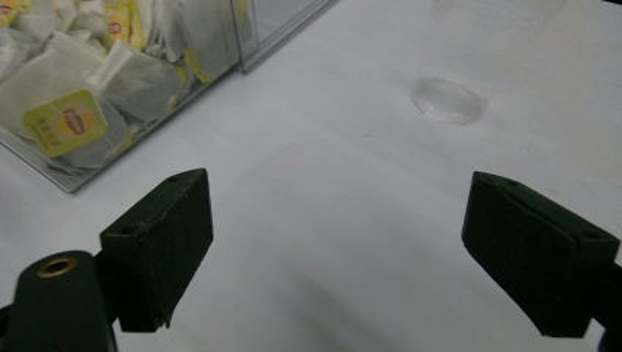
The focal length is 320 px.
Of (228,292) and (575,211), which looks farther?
(575,211)

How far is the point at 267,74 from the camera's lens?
0.785 feet

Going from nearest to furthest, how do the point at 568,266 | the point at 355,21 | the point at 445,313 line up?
the point at 568,266 → the point at 445,313 → the point at 355,21

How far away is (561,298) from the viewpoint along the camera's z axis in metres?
0.07

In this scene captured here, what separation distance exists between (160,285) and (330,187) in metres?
0.12

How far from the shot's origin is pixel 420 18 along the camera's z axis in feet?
0.94

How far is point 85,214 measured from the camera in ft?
0.55

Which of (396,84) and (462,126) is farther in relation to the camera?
(396,84)

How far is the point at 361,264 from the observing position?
0.511 feet

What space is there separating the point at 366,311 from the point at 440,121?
13.5cm

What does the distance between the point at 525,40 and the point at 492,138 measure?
0.06m

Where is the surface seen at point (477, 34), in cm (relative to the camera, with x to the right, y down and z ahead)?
(9.0, -7.6, 17.0)

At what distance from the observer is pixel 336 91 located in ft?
0.75

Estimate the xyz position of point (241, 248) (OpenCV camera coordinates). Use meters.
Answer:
(-0.035, 0.036, 0.159)

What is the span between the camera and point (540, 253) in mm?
69

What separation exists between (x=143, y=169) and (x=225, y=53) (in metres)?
0.09

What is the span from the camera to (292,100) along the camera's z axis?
0.730 feet
